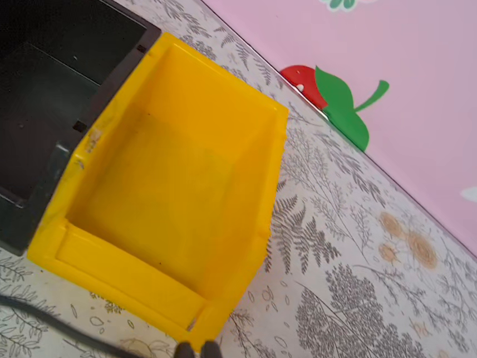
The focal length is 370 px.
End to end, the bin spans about 18.2 centimeters.
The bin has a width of 12.2 centimeters.
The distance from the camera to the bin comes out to 21.9 centimeters.
